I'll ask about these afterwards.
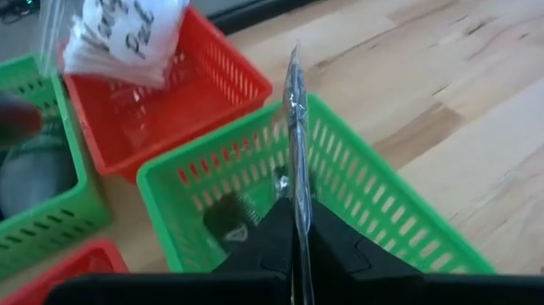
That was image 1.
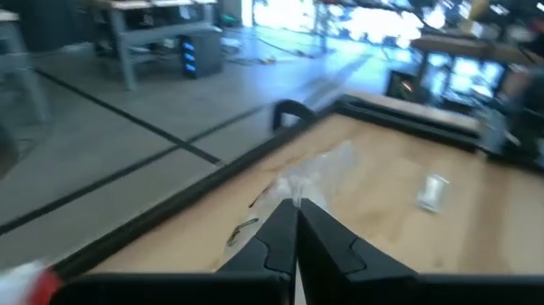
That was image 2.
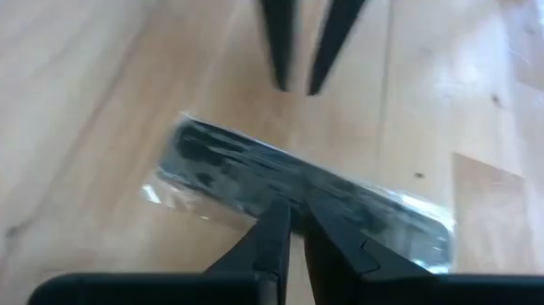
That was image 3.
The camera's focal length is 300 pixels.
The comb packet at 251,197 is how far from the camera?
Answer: About 118mm
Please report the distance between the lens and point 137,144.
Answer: About 116mm
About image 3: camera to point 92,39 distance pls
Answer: About 128mm
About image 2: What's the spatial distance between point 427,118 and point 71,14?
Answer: About 5093mm
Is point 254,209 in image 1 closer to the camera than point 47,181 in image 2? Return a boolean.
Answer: True
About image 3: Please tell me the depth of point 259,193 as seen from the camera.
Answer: About 119mm
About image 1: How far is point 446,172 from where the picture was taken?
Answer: About 212mm
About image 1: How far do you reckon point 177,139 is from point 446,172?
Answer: About 185mm
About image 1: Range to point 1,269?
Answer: About 173mm
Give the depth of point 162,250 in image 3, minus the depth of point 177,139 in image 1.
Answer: -67mm
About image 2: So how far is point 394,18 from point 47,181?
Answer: About 4247mm
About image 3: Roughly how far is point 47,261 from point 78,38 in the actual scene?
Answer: About 90mm
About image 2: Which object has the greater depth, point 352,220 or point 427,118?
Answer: Point 427,118
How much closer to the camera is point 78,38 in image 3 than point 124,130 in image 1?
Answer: 124mm
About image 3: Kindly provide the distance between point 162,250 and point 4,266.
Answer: About 46mm
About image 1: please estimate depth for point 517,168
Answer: About 210mm
